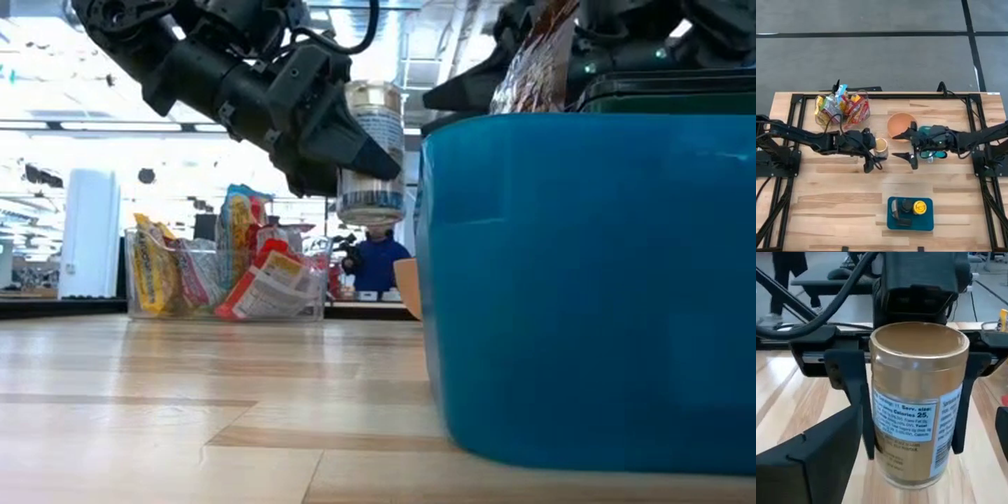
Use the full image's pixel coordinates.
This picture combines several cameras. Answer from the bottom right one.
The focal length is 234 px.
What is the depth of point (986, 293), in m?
4.553
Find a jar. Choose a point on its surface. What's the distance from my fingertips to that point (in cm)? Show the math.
Where the fingertips would meet: pixel (932, 416), depth ≈ 10.9 cm
Jar: pixel (918, 400), depth ≈ 13.0 cm
Ahead = object depth - fingertip depth = 13.0 - 10.9 = 2.1 cm
Right of the fingertips ≈ -0.5 cm
Down from the fingertips ≈ -0.5 cm
Total distance = √(ahead² + right² + down²) = √(2.1² + (-0.5)² + (-0.5)²) = 2.2 cm
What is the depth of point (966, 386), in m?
0.181
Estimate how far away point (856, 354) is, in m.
0.167
